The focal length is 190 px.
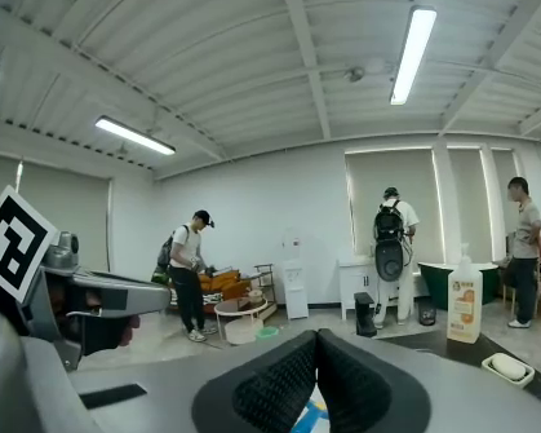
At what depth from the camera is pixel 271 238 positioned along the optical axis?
3.442 m

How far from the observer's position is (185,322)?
2.479m

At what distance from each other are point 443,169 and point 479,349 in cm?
346.5

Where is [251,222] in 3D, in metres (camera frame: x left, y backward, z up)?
(0.354, -3.619, -0.115)

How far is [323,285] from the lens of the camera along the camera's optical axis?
302.9 centimetres

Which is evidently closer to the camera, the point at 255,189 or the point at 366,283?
the point at 366,283

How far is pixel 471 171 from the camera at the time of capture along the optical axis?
233.6 centimetres

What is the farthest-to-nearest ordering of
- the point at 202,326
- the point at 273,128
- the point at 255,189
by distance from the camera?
the point at 255,189
the point at 273,128
the point at 202,326

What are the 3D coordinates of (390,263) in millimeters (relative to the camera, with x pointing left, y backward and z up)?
(-1354, -1911, -525)

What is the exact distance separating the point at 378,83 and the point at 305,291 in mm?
3012

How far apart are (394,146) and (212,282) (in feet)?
13.276

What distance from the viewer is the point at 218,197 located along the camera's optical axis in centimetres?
394.0

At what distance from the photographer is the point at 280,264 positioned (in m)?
3.327

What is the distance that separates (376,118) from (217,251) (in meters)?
3.673

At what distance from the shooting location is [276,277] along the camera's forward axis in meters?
3.324

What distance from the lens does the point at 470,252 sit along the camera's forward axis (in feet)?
7.205

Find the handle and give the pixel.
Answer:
[301,423]

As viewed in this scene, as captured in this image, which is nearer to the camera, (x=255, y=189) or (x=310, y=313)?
(x=310, y=313)
